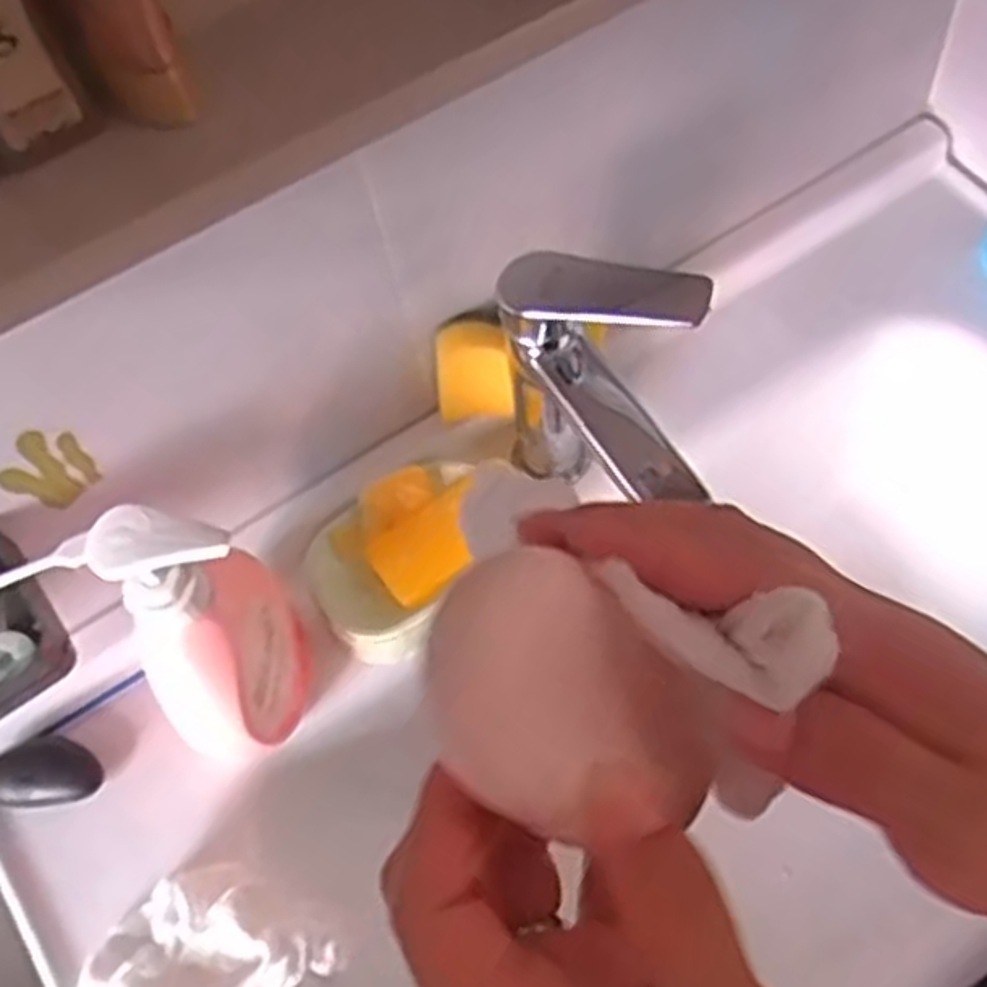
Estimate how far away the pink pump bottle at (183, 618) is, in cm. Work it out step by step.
Endpoints: (133, 504), (272, 749)
Real span ~ 14.4 cm
Span in pixels = sqrt((272 - 133)**2 + (749 - 504)**2) = 282 px
Focal length ~ 1070 px
Distance from the camera = focal length * real span / span in pixels = 1070 * 14.4 / 282 = 54.6 cm
